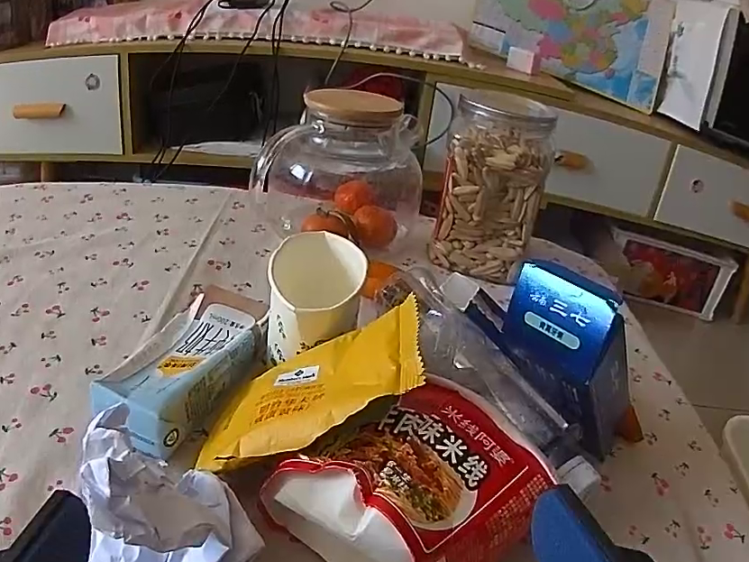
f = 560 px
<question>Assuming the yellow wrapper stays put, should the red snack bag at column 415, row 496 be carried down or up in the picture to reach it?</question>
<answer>Up</answer>
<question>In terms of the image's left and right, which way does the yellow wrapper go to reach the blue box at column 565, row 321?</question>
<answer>Right</answer>
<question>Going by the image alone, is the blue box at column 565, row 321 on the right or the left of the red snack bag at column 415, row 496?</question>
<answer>Right</answer>
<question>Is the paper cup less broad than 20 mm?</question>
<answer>No</answer>
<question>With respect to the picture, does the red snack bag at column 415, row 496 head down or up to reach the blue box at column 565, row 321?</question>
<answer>Up</answer>
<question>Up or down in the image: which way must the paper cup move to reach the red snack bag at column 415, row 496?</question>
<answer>Down</answer>
